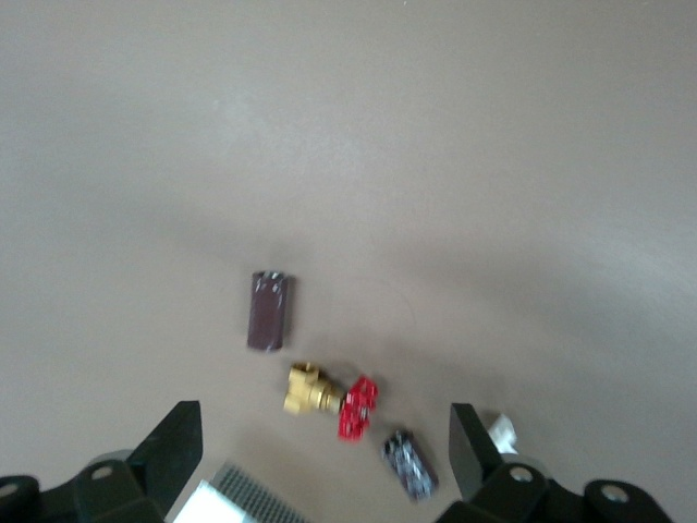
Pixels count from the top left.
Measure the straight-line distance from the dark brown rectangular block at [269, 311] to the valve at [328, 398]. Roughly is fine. The distance is about 84 millimeters.
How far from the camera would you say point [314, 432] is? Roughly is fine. About 370 millimeters.
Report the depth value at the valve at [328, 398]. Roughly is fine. Roughly 339 millimeters from the viewpoint.
